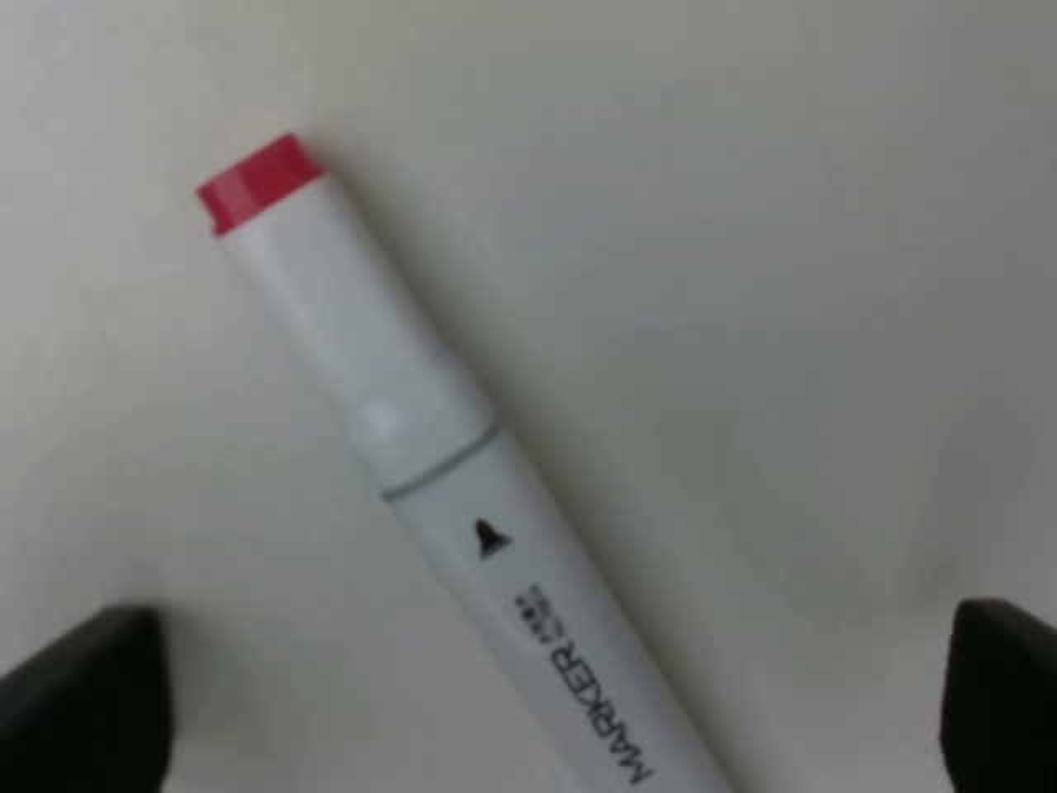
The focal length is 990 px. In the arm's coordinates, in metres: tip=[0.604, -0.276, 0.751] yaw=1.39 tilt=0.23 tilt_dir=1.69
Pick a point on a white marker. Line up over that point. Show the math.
White marker: at (448, 479)
Where the gripper would land: (567, 660)
Offset right in the picture: about -0.014 m
Offset up in the picture: about 0.026 m
Picture right, in the arm's axes = (cos(yaw), sin(yaw)) = (cos(1.39), sin(1.39)) = (0.180, 0.984)
Picture up, in the arm's axes = (-sin(yaw), cos(yaw)) = (-0.984, 0.180)
Move = offset right * picture right + offset up * picture up = -0.014 * (0.180, 0.984) + 0.026 * (-0.984, 0.180) = (-0.028, -0.009) m
Goal = tip + move = (0.604, -0.276) + (-0.028, -0.009) = (0.576, -0.285) m
Distance to move = sqrt((-0.028)^2 + (-0.009)^2) = 0.029 m
Lined up already (within 0.02 m)? 0.029 >= 0.02, so no
